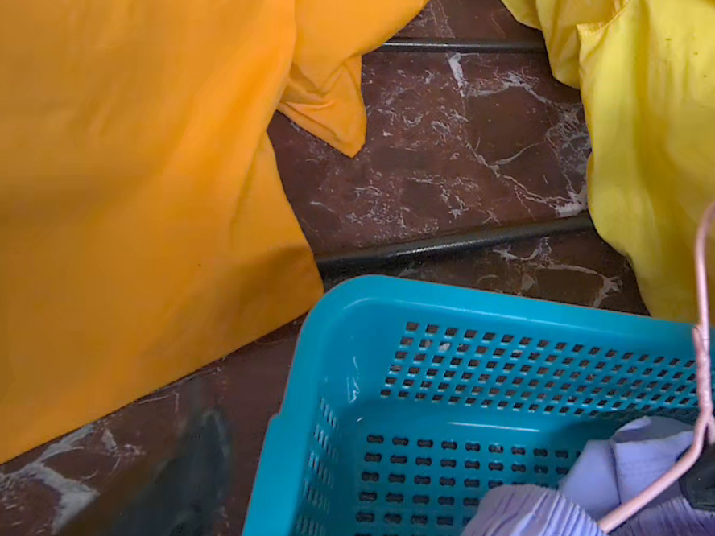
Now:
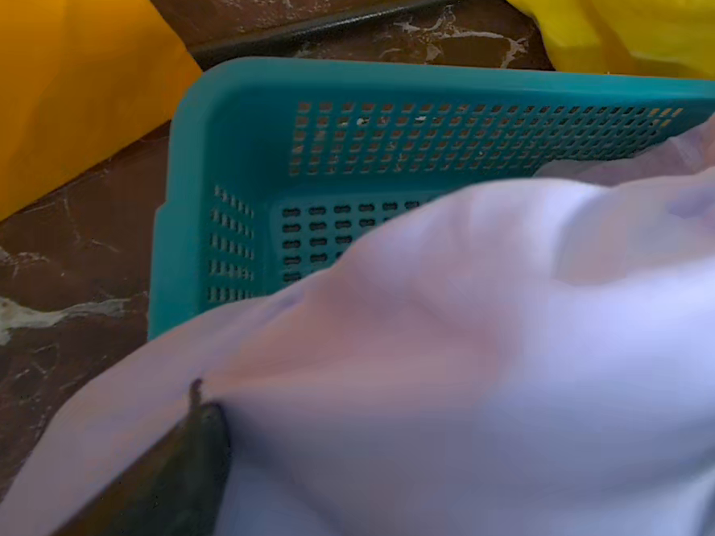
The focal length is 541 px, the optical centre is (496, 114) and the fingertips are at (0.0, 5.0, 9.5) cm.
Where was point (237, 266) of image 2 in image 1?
[319, 495]
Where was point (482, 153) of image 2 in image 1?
[572, 398]
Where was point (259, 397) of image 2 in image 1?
out of view
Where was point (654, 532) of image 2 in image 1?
out of view
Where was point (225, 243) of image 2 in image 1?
[318, 467]
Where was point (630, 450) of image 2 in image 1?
out of view
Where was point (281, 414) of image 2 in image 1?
out of view
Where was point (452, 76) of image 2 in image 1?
[553, 312]
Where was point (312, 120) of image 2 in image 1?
[414, 342]
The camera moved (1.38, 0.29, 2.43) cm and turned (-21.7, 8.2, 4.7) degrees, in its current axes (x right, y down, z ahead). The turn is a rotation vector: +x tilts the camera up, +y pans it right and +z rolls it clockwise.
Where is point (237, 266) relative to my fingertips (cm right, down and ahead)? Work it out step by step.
In image 1: (319, 495)
Lens distortion: small, but non-square pixels can throw off triangulation
Depth ≈ 27.2 cm
Right of the camera ≈ -13.0 cm
Down from the camera ≈ 7.2 cm
Offset = (right, down, depth) − fingertips = (-13.0, 7.2, 27.2) − (0.0, 5.0, 9.5) = (-13.0, 2.2, 17.7) cm
Would closing now pinch that exact spot? no
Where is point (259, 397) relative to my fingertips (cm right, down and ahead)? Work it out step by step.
In image 1: out of view, so can't triangulate
Depth ≈ 9.0 cm
Right of the camera ≈ -3.9 cm
Down from the camera ≈ 4.4 cm
Offset = (right, down, depth) − fingertips = (-3.9, 4.4, 9.0) − (0.0, 5.0, 9.5) = (-3.9, -0.6, -0.5) cm
Would closing now pinch that exact spot? maybe
